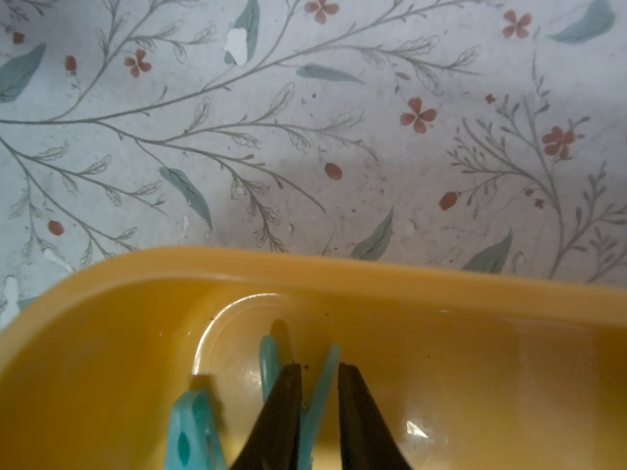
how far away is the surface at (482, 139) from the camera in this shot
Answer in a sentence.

The estimated depth of the surface at (482, 139) from the camera is 11.0 centimetres.

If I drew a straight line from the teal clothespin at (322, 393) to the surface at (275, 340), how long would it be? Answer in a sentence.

A straight line from the teal clothespin at (322, 393) to the surface at (275, 340) would be 2.7 centimetres long.

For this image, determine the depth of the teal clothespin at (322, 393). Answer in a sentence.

From where the picture was taken, the teal clothespin at (322, 393) is about 10.7 centimetres away.

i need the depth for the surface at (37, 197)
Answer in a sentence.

The surface at (37, 197) sits 12.6 centimetres from the camera.

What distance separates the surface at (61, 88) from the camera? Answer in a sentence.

From where the picture was taken, the surface at (61, 88) is about 12.7 centimetres away.

